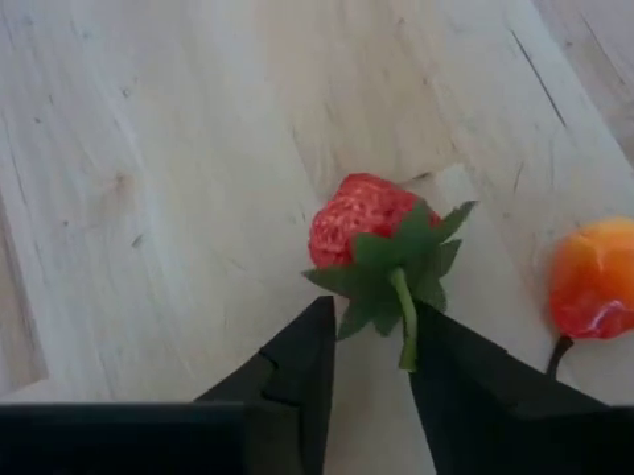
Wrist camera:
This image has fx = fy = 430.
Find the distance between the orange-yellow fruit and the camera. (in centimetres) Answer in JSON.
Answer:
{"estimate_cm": 9.3}
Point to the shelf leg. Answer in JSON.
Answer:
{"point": null}
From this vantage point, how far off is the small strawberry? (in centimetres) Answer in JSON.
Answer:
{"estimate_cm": 9.8}
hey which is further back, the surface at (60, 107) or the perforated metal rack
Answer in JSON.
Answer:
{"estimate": null}
